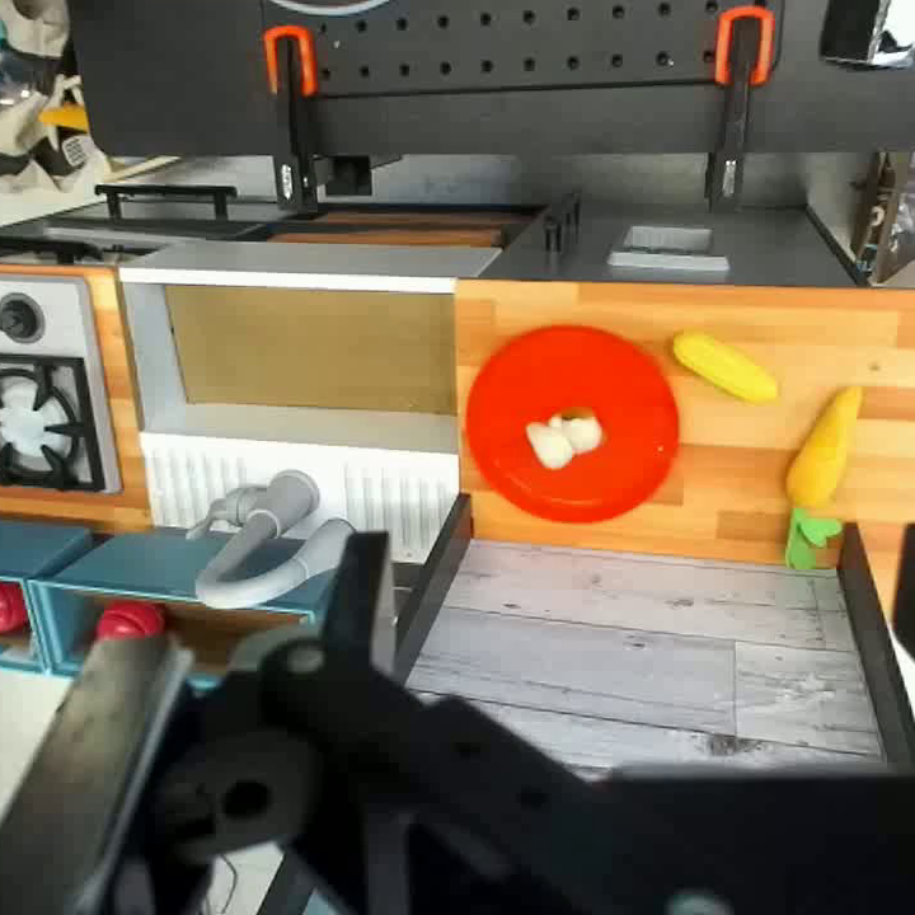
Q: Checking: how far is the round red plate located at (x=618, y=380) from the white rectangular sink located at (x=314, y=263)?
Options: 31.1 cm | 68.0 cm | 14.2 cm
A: 31.1 cm
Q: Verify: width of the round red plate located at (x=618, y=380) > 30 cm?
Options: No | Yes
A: No
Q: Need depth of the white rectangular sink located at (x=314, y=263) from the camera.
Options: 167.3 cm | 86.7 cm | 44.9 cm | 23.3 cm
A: 86.7 cm
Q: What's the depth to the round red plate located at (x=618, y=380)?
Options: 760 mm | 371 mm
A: 760 mm
